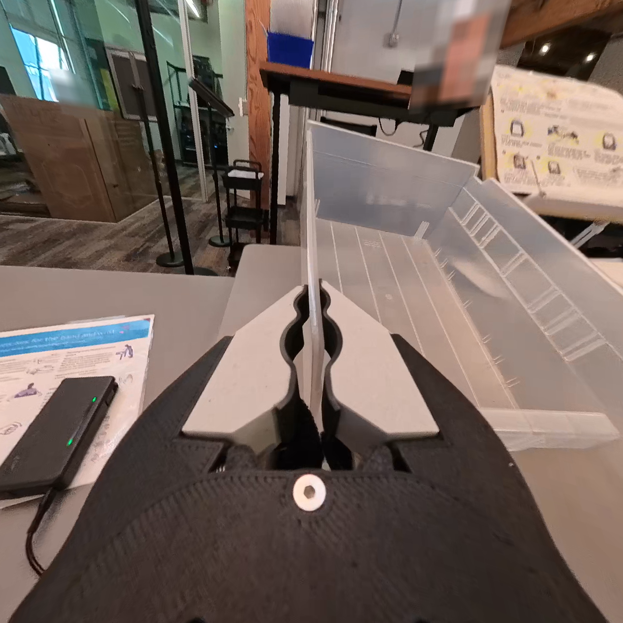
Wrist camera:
Q1. how far away is pixel column 397, row 270 from the camera in this shot
A1. Approximately 314 mm.

Q2. What's the distance from my viewpoint to pixel column 206, row 311?
A2. Depth: 502 mm.

Q3. Of pixel column 337, row 235 and pixel column 199, row 353, which is a longer way from the camera?
A3. Farther: pixel column 199, row 353

Q4. Please tell me the depth of pixel column 31, row 306 as seen from the camera.
A4. 461 mm, roughly.

Q5. what is distance of pixel column 242, row 198 to the camera
A5. It's about 4069 mm away.

Q6. Checking: how far is pixel column 26, row 243 from my camera right now?
A6. It's 2107 mm away.

